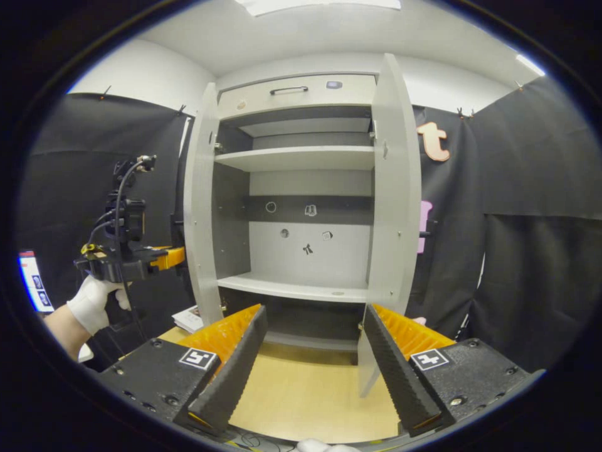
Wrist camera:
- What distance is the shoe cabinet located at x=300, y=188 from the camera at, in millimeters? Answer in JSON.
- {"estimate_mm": 832}
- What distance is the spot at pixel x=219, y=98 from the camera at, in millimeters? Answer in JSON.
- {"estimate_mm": 529}
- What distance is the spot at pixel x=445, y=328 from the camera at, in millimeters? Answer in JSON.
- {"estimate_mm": 924}
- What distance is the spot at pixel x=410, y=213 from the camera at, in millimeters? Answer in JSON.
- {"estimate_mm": 212}
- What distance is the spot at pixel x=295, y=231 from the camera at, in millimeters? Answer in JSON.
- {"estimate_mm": 867}
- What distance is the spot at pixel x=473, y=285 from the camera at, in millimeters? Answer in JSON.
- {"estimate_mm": 843}
